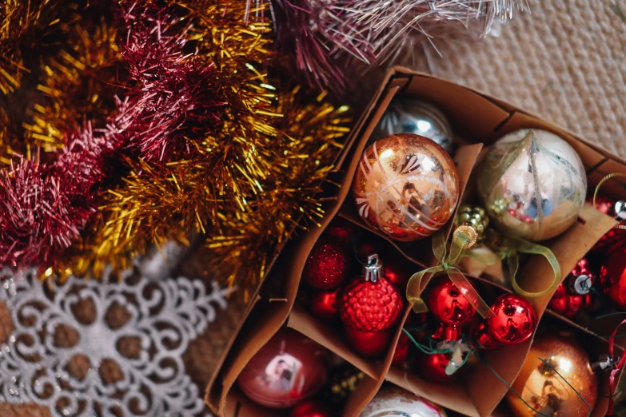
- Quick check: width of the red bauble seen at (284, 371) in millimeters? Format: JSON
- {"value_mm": 62}
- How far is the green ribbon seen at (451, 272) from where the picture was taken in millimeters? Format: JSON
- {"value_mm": 404}
